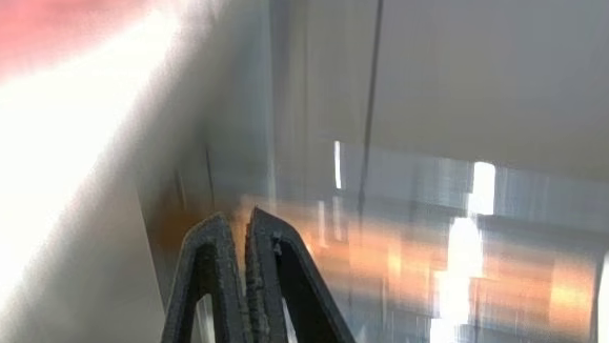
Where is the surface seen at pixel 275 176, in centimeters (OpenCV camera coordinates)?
(-3.3, 0.6, 71.1)

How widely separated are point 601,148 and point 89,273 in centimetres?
59.4

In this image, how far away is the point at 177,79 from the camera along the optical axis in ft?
1.009

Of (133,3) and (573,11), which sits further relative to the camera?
(573,11)

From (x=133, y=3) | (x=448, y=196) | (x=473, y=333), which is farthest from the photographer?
(x=448, y=196)

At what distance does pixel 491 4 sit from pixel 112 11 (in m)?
0.406

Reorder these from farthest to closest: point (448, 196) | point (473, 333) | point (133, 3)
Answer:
point (448, 196)
point (473, 333)
point (133, 3)

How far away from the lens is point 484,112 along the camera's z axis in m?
0.708

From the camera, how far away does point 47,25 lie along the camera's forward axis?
28.8cm

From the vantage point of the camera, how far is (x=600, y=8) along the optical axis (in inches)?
24.69

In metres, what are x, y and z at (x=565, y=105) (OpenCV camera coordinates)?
(0.233, -0.057, 0.688)

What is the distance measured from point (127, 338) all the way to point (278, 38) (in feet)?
1.219

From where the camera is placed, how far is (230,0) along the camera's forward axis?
1.221 ft

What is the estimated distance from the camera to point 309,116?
74.4cm

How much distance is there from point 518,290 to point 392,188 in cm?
25.5

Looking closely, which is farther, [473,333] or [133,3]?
[473,333]

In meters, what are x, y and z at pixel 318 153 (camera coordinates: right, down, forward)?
(0.011, -0.019, 0.782)

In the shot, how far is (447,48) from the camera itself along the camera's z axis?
672 mm

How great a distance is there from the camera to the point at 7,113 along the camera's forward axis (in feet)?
0.866

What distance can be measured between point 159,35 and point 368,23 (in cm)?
38.8

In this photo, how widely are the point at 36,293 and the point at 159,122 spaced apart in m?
0.109

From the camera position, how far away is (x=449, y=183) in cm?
77.1
